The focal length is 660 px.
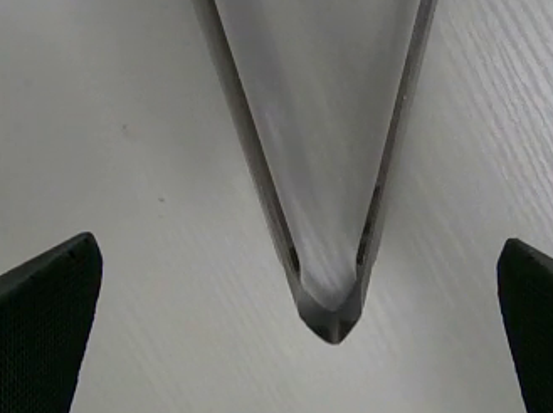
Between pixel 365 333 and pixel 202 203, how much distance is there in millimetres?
78

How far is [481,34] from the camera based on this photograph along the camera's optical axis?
0.692 ft

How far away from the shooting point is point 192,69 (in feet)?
0.741

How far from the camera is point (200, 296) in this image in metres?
0.253

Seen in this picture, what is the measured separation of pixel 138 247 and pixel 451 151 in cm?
11.9

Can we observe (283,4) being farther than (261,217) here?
No

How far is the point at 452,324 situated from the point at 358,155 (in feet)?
0.243

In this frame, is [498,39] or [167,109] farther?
[167,109]

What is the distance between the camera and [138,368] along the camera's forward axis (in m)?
0.266

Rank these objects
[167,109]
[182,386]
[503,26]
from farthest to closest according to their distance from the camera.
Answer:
[182,386] → [167,109] → [503,26]

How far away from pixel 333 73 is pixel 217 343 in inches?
4.45

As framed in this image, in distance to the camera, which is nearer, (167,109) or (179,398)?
(167,109)

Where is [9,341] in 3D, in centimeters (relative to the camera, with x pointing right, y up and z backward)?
(-4.3, -2.2, -11.0)

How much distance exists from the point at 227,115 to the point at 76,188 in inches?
2.51

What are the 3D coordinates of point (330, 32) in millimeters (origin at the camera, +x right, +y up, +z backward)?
(18, 58, -216)

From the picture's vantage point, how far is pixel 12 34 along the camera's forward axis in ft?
0.752

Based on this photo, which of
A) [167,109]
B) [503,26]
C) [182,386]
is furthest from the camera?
[182,386]

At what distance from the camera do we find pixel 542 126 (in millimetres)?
218

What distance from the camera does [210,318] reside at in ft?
0.838

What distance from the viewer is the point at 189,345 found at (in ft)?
0.853

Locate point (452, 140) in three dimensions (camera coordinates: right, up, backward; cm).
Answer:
(6.1, 2.3, -22.3)

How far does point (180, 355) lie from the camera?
26.2 cm
